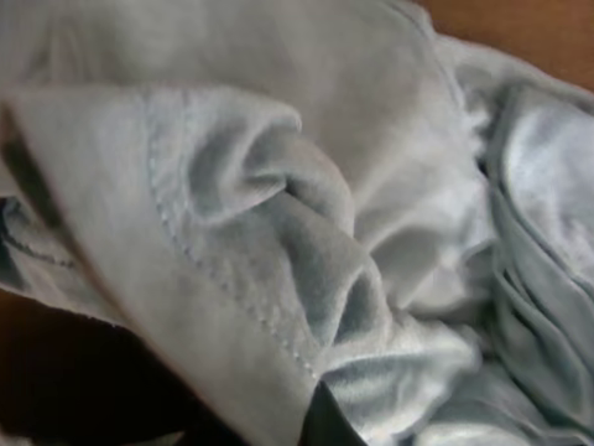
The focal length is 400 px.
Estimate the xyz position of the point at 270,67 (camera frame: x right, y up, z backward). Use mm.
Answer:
(-10, 58, -150)

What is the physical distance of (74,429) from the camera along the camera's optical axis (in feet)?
0.470

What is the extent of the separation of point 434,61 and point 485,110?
3.9cm

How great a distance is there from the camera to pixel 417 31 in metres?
0.159

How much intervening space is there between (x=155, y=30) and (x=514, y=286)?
0.627ft

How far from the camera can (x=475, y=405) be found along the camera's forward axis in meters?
0.190

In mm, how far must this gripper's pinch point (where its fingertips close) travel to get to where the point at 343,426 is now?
38

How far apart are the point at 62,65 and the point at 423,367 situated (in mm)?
177

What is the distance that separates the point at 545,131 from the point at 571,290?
78 millimetres

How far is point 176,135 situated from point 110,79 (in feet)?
0.110

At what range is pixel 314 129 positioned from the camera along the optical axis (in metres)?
0.155

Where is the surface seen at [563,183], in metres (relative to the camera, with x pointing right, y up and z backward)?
(0.127, 0.019, -0.197)

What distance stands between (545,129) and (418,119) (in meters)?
0.071

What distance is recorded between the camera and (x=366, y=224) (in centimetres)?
16.1

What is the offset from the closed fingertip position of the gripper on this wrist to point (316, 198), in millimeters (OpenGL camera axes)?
(13, 42, -41)

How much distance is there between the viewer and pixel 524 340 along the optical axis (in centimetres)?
20.3

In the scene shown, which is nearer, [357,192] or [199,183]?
[199,183]

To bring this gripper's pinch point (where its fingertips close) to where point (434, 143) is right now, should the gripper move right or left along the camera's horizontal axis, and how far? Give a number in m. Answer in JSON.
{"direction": "right", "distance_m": 0.063}

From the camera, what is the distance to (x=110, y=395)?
147 millimetres

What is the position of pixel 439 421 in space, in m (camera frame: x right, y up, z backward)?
(0.063, -0.087, -0.179)

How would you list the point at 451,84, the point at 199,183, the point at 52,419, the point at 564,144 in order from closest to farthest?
the point at 199,183
the point at 52,419
the point at 451,84
the point at 564,144

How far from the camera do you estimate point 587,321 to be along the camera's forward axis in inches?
8.17

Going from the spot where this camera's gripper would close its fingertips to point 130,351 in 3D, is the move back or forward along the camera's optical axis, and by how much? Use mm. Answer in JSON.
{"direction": "forward", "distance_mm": 52}

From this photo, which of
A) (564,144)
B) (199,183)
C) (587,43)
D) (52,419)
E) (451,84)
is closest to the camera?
(199,183)

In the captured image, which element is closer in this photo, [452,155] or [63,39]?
[63,39]

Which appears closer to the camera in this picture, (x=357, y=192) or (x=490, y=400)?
(x=357, y=192)

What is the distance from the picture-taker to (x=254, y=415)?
6.9cm
